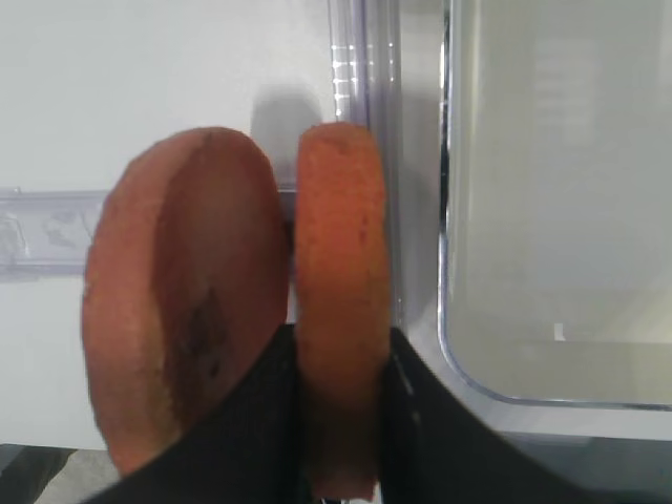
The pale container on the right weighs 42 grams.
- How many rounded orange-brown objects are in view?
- There are two rounded orange-brown objects.
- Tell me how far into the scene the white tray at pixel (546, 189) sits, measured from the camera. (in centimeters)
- 17.4 centimeters
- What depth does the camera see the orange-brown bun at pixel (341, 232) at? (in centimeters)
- 9.3 centimeters
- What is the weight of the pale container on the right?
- The pale container on the right weighs 42 grams.
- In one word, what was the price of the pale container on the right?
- Unknown
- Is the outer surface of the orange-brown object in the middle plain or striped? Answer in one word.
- Plain
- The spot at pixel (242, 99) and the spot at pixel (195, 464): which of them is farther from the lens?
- the spot at pixel (242, 99)
